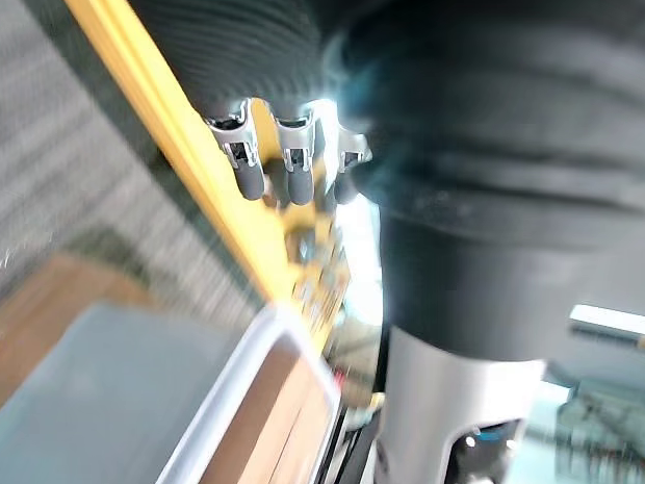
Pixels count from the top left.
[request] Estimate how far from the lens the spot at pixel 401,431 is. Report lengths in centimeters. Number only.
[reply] 8.8
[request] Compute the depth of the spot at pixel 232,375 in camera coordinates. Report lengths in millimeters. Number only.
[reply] 282
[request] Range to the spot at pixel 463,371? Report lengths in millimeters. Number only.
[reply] 66
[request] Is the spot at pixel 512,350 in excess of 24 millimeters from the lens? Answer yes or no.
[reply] yes
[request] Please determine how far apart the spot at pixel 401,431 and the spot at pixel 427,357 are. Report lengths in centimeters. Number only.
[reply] 3.1
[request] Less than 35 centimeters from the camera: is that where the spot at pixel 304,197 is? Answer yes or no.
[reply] yes
